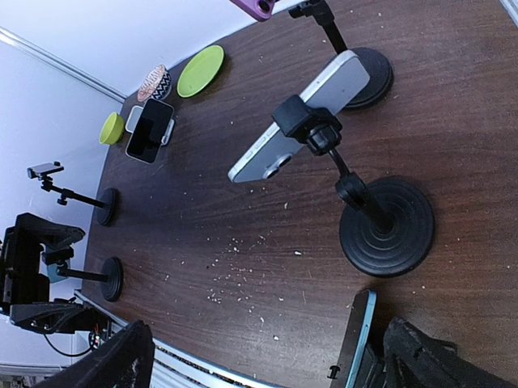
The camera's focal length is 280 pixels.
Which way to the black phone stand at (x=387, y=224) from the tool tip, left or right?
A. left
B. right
B
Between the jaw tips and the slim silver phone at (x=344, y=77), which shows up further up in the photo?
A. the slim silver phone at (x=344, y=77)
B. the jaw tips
A
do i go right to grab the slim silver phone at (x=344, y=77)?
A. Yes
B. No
A
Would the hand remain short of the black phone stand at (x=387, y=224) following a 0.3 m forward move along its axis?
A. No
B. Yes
A
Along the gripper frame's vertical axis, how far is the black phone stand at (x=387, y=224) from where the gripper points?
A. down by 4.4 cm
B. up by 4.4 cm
A
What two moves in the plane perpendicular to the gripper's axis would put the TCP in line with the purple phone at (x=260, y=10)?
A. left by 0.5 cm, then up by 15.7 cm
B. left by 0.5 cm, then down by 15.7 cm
A
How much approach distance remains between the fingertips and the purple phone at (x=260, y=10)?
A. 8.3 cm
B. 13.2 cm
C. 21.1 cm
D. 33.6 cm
C
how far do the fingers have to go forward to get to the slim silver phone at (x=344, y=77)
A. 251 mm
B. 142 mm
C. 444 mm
B
